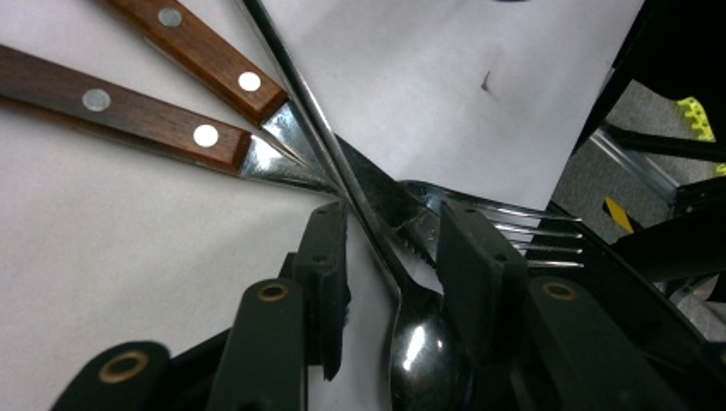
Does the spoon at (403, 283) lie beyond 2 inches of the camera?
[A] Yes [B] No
A
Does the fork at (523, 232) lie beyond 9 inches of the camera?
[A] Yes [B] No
B
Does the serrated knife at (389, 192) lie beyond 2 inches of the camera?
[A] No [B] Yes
B
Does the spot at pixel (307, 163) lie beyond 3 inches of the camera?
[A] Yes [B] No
A
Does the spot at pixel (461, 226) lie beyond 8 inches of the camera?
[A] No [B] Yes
A
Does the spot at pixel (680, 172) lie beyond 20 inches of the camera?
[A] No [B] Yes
B
